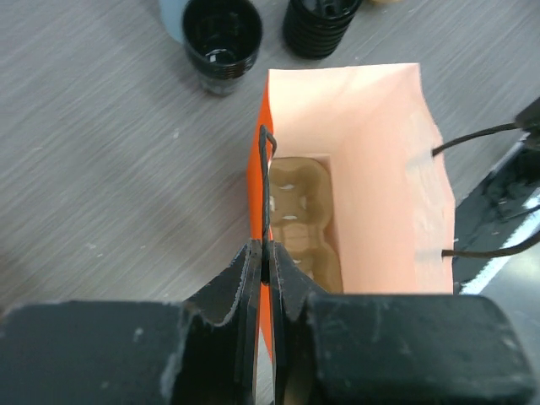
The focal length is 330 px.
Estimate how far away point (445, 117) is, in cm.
54.8
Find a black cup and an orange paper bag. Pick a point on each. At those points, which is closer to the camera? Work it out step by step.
Black cup: pixel (222, 29), depth ≈ 40.6 cm
Orange paper bag: pixel (360, 120), depth ≈ 29.9 cm
Comparison: 29.9 < 40.6
Answer: orange paper bag
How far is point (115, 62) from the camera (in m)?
0.457
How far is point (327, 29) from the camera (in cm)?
43.0
